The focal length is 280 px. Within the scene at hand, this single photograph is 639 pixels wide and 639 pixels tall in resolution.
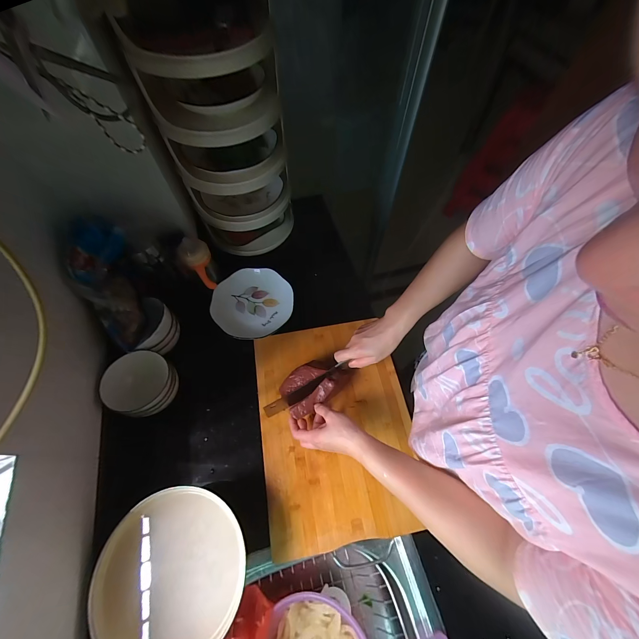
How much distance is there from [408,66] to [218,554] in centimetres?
110.8

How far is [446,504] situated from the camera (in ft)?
1.142

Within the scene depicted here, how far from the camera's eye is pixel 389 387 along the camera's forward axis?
23.17 inches

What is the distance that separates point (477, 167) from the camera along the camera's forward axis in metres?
1.539

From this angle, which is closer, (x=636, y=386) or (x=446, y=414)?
(x=636, y=386)

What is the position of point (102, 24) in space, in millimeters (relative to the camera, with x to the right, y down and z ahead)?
(-279, -379, 365)

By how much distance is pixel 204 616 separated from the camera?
37.5 centimetres

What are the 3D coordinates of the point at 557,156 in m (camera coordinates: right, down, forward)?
(0.210, -0.143, 0.250)

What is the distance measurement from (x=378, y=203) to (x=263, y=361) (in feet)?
2.972

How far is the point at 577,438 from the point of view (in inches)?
8.06

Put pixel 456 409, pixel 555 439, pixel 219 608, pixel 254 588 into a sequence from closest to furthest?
1. pixel 555 439
2. pixel 456 409
3. pixel 219 608
4. pixel 254 588

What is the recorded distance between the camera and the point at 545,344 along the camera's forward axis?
0.234 metres

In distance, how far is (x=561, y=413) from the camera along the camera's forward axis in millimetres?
219

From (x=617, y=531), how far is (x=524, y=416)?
84 millimetres

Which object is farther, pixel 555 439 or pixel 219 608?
pixel 219 608

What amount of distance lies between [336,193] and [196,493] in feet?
3.109

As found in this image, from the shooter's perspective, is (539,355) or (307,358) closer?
(539,355)

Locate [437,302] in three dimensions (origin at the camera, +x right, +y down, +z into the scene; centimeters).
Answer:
(19.5, -2.9, 47.1)

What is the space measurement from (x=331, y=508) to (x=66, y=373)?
0.491 metres

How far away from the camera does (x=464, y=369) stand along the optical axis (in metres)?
0.325

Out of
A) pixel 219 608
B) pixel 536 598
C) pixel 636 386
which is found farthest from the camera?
pixel 219 608

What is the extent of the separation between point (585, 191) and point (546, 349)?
128 mm

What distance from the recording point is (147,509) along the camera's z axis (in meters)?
0.424
